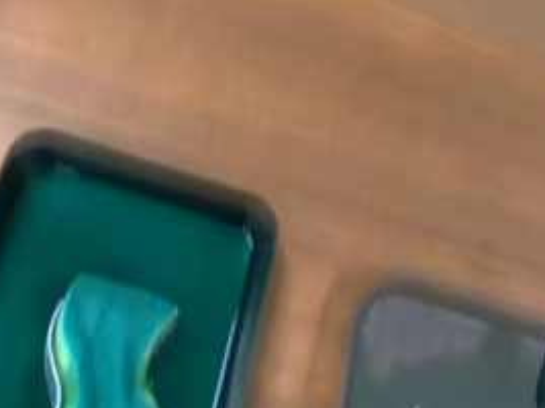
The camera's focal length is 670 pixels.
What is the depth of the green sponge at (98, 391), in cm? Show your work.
Physical span ≈ 6.2 cm
Edge pixels: (47, 383), (154, 401)
Span in pixels = √((154 − 47)² + (401 − 383)²) = 109 px
Depth = focal length × physical span / span in pixels = 670 × 6.2 / 109 = 38.1 cm
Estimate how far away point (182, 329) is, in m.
0.43
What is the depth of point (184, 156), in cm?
49.8
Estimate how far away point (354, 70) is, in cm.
57.1
